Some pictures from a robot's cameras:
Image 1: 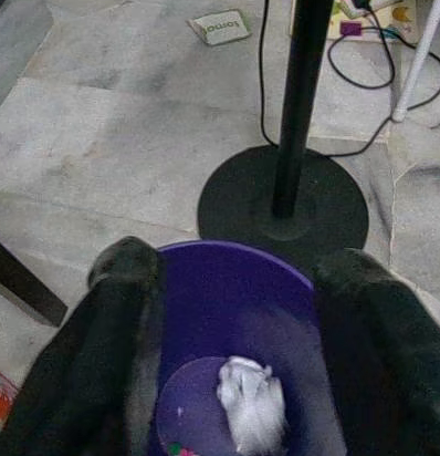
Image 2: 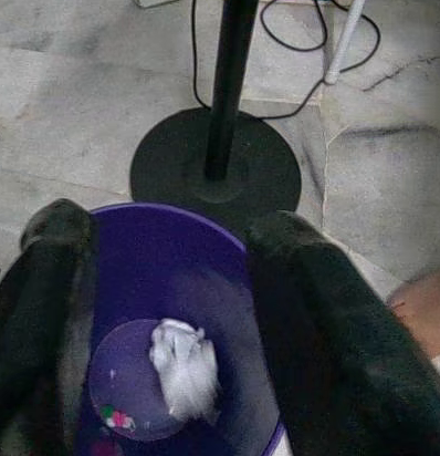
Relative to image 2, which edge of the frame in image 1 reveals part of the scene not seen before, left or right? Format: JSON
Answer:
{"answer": "left"}
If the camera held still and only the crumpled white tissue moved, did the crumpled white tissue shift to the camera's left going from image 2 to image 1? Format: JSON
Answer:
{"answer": "no"}
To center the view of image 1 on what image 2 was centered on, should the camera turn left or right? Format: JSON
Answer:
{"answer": "right"}
